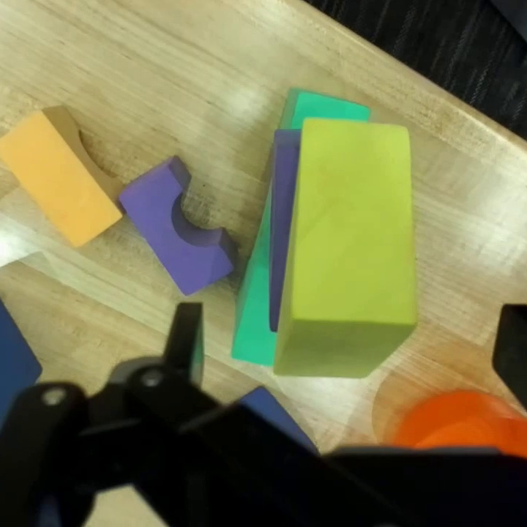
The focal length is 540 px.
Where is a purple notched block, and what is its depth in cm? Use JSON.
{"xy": [170, 228], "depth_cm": 32.1}
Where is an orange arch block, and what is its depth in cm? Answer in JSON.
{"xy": [58, 175], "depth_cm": 31.3}
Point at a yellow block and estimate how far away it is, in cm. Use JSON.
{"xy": [353, 228], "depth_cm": 16.7}
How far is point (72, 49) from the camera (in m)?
0.33
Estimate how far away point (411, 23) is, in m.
1.23
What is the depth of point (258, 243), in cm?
29.3
